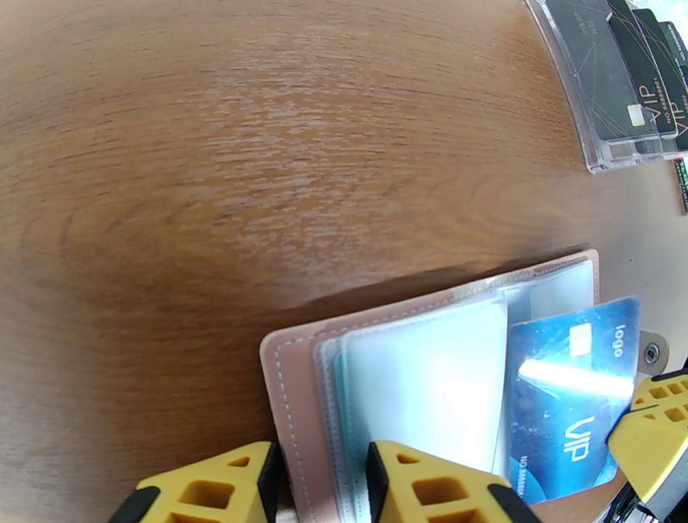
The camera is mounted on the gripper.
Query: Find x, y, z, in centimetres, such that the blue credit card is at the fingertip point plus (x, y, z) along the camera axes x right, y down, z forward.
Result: (7.4, -1.9, 0.1)
